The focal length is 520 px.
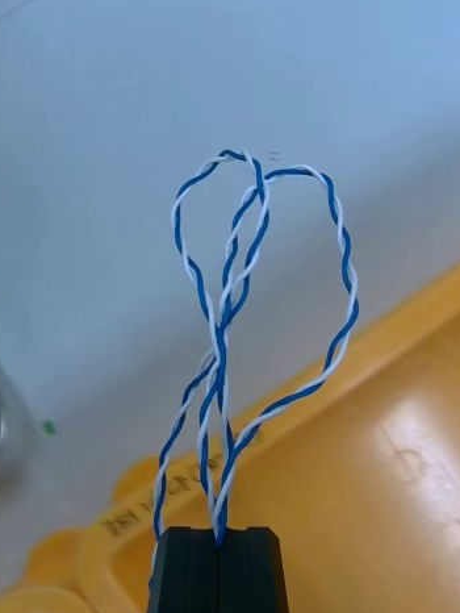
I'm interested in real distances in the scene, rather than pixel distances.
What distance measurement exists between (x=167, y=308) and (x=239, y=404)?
6.7cm

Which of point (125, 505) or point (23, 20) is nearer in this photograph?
point (125, 505)

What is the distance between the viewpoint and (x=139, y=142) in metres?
0.275

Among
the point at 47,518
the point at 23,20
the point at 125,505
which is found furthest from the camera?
the point at 47,518

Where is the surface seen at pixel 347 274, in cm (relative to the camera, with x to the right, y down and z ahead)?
(6.5, -1.8, 28.8)

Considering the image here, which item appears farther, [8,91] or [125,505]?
[8,91]

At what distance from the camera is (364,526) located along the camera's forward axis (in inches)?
11.69

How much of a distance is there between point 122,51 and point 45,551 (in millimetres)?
276

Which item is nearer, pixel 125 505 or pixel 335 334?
pixel 125 505

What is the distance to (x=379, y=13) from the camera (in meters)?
0.276

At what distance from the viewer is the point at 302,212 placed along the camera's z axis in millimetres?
284

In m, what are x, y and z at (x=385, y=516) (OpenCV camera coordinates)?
(0.088, 0.118, 0.297)

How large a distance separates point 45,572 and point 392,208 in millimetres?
275

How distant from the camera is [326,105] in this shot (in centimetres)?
27.9

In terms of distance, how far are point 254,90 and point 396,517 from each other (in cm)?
25.1

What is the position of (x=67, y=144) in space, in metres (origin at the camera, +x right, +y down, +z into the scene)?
(-0.087, -0.087, 0.273)

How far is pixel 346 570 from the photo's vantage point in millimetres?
298

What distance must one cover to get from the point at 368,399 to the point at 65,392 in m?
0.168

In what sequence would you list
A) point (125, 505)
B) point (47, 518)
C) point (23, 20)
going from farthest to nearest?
point (47, 518) > point (23, 20) > point (125, 505)

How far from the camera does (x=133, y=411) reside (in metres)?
0.289

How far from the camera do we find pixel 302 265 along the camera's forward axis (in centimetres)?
28.7

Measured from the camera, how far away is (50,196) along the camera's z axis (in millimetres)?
276

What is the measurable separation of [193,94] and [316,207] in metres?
0.090
